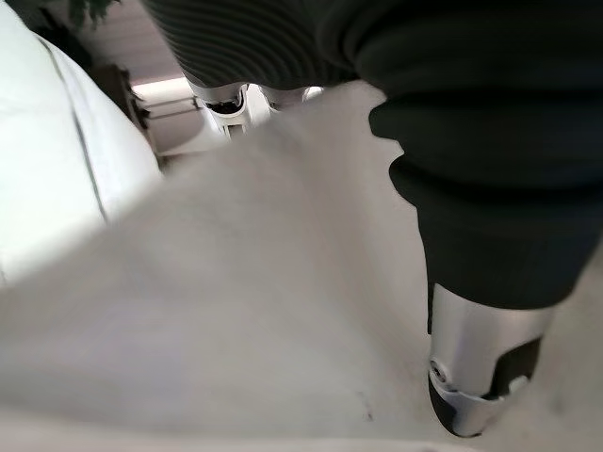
lens-to-surface at (x=13, y=295) distance	9.3 cm
the surface at (x=495, y=121) depth value	3.9 cm
distance between the surface at (x=66, y=396) and the surface at (x=578, y=70)	13.3 cm
distance camera to the surface at (x=66, y=396)	8.6 cm
